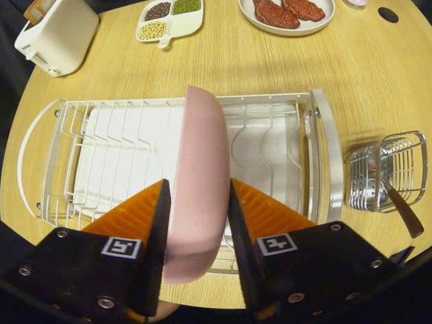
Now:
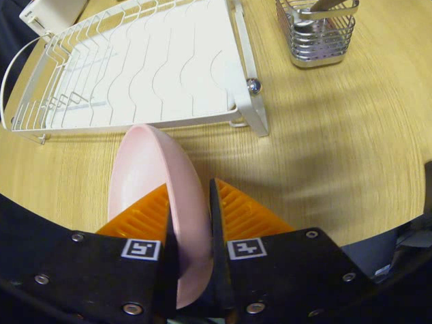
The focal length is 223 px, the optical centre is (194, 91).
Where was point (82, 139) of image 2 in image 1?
hidden
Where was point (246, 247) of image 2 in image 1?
on the gripper
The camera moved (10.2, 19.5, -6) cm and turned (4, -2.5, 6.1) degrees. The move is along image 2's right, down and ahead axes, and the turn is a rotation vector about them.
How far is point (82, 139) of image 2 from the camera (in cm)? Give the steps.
In image 1: hidden, so can't triangulate
Depth by eye: about 31.3 cm
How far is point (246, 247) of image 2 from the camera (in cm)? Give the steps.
In image 1: it moves with the camera, so can't triangulate
Depth by eye: about 6.1 cm
